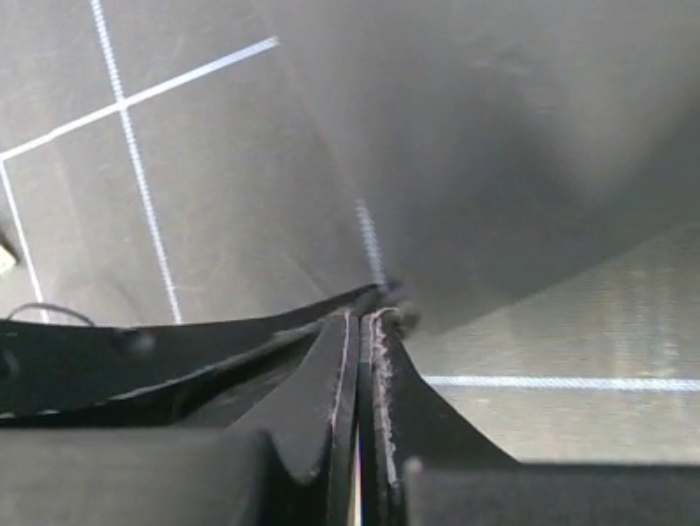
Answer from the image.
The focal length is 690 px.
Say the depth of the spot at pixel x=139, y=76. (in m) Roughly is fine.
0.25m.
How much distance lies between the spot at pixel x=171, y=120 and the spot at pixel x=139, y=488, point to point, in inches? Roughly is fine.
9in.
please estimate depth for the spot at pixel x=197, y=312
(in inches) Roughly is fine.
11in.
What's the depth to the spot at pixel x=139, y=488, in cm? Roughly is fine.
3cm.
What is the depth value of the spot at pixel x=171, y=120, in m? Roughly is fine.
0.25m.
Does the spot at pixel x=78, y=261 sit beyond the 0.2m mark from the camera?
Yes.
